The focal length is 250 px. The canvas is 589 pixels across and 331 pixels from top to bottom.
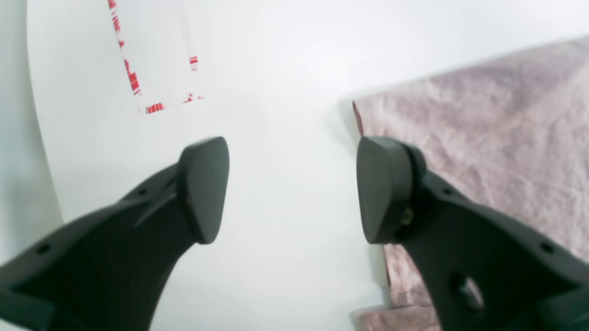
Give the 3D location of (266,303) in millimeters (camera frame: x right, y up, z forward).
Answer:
(-34, -141, 260)

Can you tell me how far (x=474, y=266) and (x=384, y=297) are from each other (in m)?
0.20

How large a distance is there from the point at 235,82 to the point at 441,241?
0.748 ft

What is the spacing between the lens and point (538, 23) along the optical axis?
18.5cm

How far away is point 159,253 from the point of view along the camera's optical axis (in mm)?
73

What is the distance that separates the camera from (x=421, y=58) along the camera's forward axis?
0.675ft

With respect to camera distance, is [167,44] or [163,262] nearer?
[163,262]

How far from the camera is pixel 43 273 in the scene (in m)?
0.04

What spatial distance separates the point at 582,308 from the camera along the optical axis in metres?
0.04

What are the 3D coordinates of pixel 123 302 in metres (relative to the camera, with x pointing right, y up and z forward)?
(-0.044, -0.034, 0.062)

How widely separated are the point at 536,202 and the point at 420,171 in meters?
0.20

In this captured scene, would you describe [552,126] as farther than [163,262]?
Yes

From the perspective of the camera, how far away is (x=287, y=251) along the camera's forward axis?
9.83 inches

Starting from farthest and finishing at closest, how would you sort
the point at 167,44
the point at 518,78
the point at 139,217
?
the point at 167,44 > the point at 518,78 > the point at 139,217

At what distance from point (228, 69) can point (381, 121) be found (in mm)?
154

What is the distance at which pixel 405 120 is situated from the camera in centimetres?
21.3

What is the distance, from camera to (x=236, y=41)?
240 millimetres

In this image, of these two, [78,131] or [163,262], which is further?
[78,131]

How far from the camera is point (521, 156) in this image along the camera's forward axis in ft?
0.66

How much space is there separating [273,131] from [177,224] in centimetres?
17.2

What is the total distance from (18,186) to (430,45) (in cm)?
51.4

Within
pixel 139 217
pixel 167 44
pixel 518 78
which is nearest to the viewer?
pixel 139 217

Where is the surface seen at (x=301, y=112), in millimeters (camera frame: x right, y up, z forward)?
(2, 52, 233)
